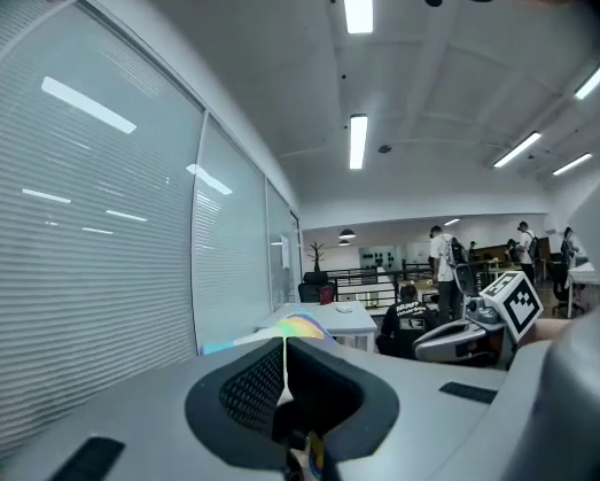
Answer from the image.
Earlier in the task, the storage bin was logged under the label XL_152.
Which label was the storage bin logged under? XL_152
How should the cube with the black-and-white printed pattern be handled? Hold it by its edges so the printed pattern stays clean and unscratched.
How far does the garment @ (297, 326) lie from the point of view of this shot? about 0.21 m
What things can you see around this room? People, desks, glass partitions, ceiling lights, a patterned cube, a railing, a plant
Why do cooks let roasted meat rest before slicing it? Resting helps the meat hold on to its juices when it is cut.
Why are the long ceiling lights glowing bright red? They aren't red; the long ceiling lights are glowing white.
